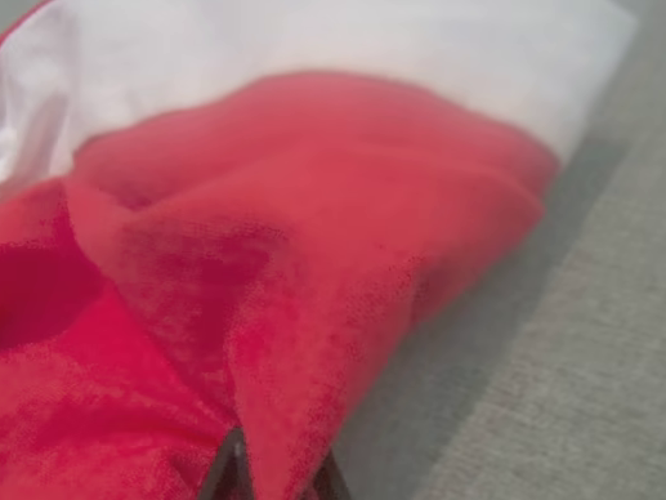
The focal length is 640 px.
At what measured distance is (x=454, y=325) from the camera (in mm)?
123

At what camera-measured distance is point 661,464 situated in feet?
0.31

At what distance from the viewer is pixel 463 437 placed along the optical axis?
0.11 metres

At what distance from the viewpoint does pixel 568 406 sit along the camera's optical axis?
0.11 m

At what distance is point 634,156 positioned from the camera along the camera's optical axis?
13.6 cm

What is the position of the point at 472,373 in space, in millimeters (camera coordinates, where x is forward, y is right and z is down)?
(116, 25, 22)

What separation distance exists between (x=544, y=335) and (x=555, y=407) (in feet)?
0.05

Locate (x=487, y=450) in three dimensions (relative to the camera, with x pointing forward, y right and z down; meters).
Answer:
(0.106, 0.026, 0.034)

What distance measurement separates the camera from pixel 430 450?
109 mm

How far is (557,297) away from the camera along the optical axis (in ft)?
0.40

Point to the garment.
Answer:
(110,295)

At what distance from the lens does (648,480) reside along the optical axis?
0.312ft
